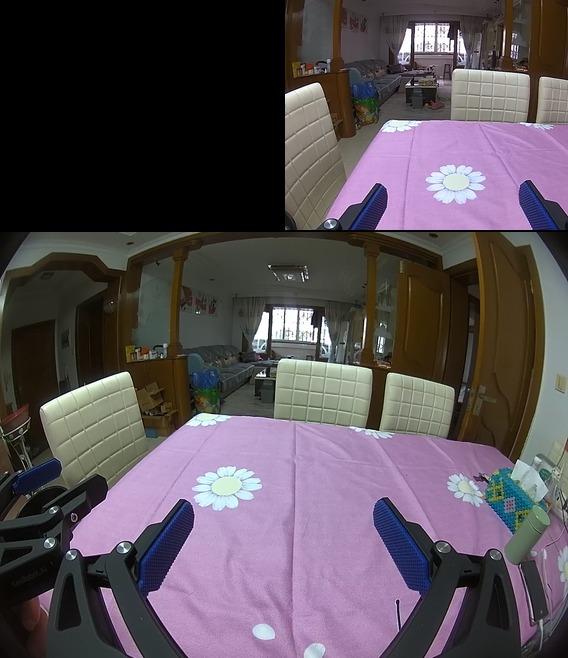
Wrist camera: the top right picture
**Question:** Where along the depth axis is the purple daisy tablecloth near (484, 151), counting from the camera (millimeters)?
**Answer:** 536 mm.

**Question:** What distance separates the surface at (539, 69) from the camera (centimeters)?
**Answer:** 184.8 cm.

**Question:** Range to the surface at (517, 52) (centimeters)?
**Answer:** 237.1 cm.

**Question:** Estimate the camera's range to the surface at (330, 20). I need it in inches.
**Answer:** 102.7 in.

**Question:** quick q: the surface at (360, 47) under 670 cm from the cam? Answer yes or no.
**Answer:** Yes.

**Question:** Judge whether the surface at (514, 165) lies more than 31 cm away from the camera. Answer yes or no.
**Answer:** Yes.

